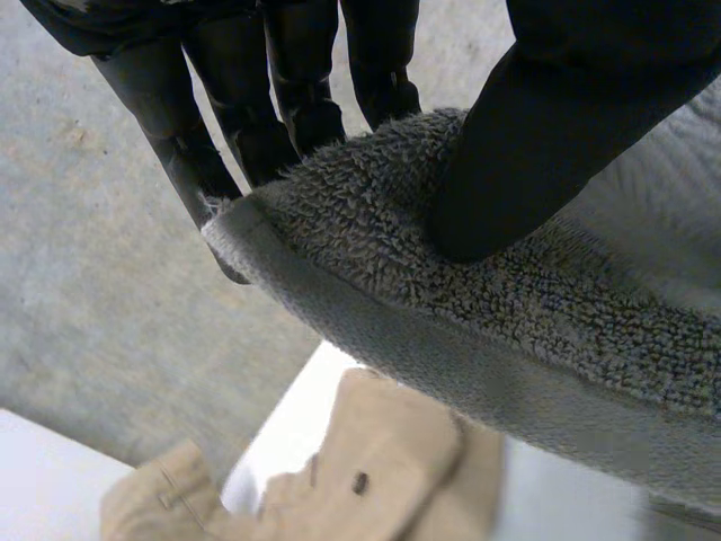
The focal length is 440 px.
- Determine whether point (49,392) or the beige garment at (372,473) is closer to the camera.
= beige garment at (372,473)
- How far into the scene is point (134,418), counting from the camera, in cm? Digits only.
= 58.7
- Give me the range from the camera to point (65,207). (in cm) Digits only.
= 53.0
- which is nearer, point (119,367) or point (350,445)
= point (350,445)
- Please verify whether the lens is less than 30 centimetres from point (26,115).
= nope
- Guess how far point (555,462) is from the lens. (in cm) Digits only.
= 25.1
